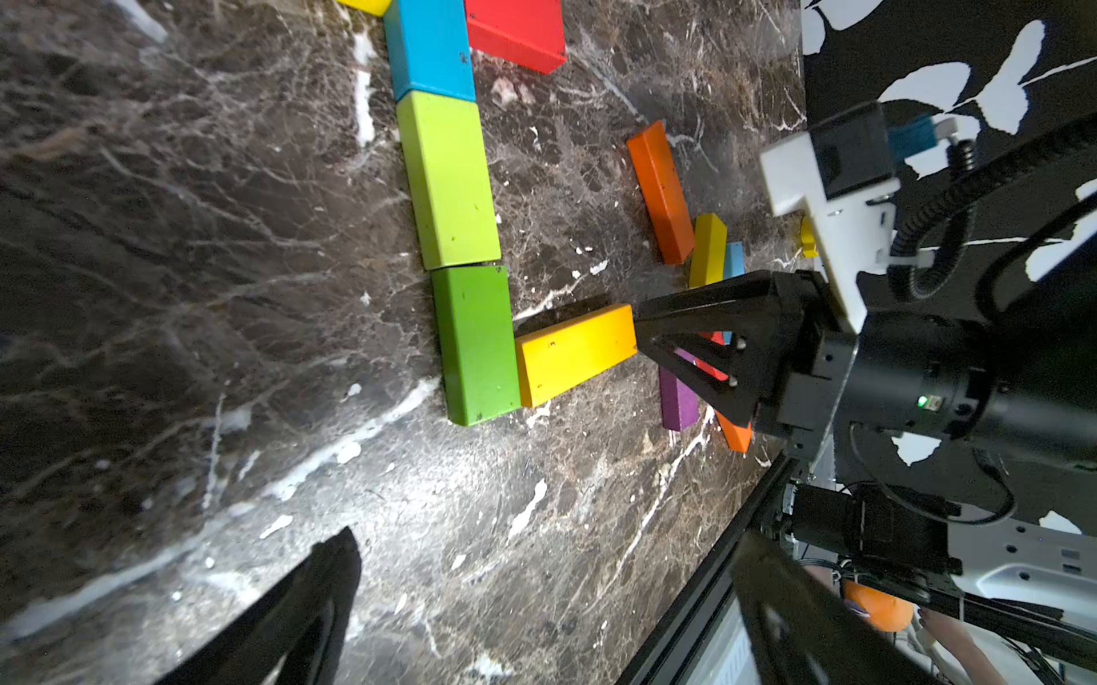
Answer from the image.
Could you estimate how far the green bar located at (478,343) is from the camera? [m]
0.159 m

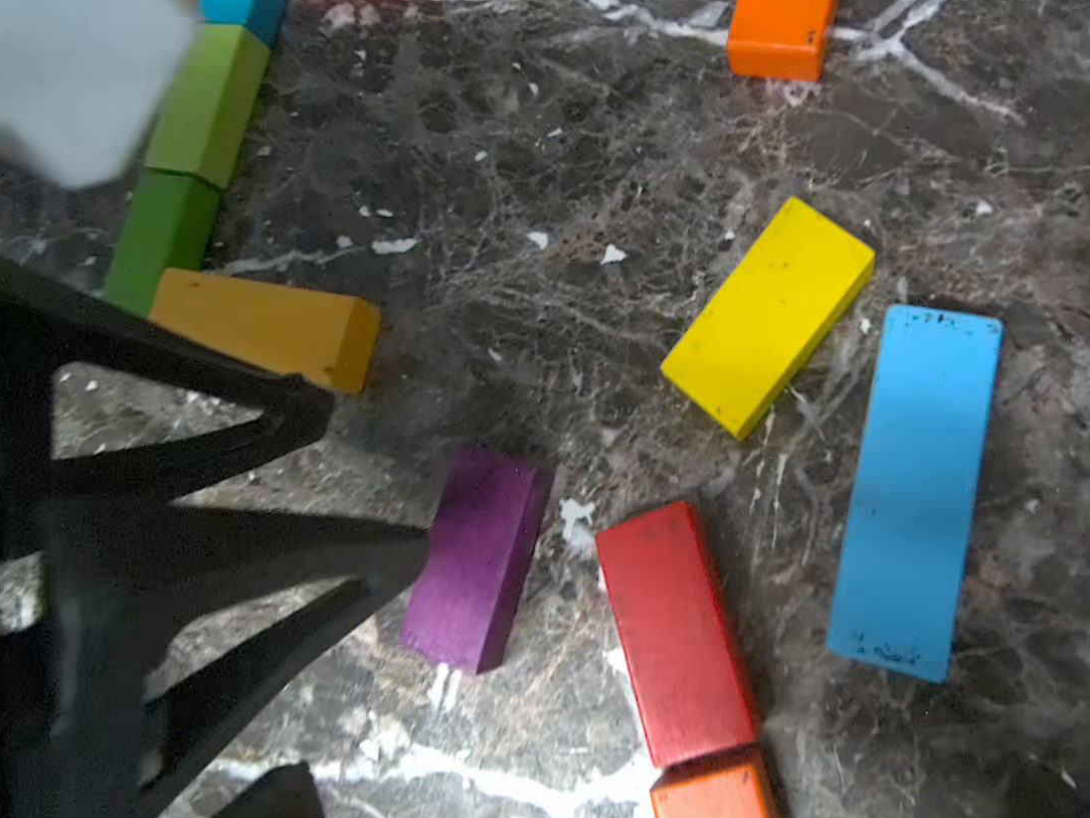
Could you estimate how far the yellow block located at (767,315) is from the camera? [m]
0.191 m

